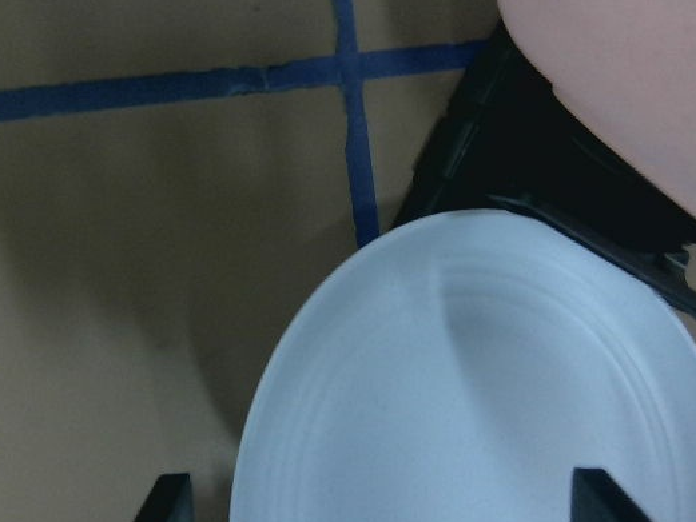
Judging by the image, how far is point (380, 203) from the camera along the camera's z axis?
237 millimetres

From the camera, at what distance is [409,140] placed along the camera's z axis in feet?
0.778

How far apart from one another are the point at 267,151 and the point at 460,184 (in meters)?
0.070

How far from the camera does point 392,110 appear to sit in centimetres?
23.3

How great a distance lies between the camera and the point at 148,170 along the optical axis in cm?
21.2

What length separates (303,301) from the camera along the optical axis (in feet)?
0.768

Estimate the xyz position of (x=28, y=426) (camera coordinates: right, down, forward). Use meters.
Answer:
(-0.112, 0.058, 0.214)

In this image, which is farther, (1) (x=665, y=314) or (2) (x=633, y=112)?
(1) (x=665, y=314)

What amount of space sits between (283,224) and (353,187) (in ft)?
0.098

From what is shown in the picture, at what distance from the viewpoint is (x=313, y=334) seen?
19.9 centimetres

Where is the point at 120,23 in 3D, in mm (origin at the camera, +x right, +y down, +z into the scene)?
(-75, -79, 203)

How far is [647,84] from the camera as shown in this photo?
135mm

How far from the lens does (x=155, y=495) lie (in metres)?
0.132

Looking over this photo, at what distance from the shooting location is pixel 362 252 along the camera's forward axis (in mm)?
196

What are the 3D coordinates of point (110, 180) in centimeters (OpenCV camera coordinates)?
(-8.1, -2.7, 20.9)

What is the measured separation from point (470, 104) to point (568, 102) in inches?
2.54

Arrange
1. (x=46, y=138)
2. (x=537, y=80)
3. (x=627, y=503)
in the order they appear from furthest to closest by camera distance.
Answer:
(x=537, y=80)
(x=46, y=138)
(x=627, y=503)

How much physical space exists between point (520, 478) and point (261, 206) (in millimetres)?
147

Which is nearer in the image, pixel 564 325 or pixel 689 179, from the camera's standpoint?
pixel 689 179

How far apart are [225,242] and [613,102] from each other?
5.31 inches

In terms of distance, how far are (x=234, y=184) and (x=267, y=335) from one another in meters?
0.058

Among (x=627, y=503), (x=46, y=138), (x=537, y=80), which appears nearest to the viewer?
(x=627, y=503)
